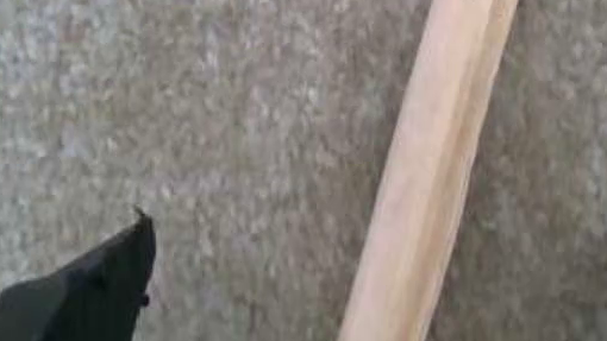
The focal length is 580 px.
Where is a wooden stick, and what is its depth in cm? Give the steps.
Position in the image: (414, 222)
Edge pixels: (376, 204), (458, 226)
Size in pixels = sqrt((458 - 376)^2 + (226 - 204)^2) = 85 px
Physical size: about 1.7 cm
Depth = focal length * physical size / size in pixels = 580 * 1.7 / 85 = 11.6 cm
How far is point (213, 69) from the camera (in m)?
0.136
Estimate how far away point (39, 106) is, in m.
0.139
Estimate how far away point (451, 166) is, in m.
0.113
